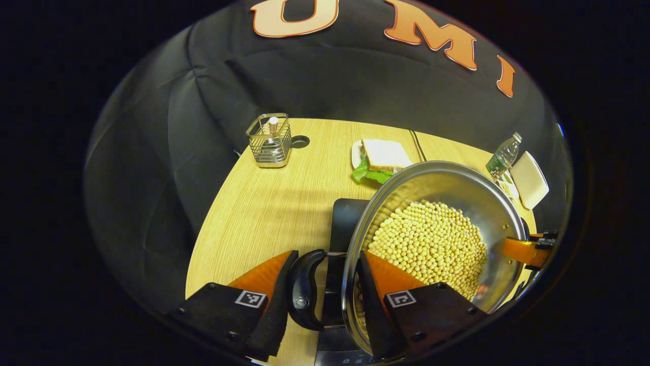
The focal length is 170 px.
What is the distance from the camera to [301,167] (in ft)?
1.054

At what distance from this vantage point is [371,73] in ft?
1.071

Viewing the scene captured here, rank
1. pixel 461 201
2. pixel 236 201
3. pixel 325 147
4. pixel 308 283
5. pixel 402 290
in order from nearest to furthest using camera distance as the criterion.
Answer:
pixel 402 290 → pixel 308 283 → pixel 461 201 → pixel 236 201 → pixel 325 147

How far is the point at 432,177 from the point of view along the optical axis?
171mm

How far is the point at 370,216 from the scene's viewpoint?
133 millimetres

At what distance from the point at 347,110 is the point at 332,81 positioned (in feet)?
0.379

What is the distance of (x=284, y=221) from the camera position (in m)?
0.238

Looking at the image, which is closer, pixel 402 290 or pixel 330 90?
pixel 402 290

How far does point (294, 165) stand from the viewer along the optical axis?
1.067 ft

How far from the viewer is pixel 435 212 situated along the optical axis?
0.182m

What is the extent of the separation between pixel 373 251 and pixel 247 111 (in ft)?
1.898

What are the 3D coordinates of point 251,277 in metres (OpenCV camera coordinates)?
(-0.050, 0.072, 0.084)

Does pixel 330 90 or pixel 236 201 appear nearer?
pixel 236 201

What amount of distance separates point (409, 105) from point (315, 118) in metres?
0.301

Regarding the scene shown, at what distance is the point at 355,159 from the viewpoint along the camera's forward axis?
327 mm

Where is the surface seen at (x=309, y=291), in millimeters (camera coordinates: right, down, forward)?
(-11, 86, 90)

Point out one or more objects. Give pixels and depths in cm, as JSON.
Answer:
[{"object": "pot", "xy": [436, 244], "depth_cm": 15.0}]

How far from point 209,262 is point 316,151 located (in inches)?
13.01
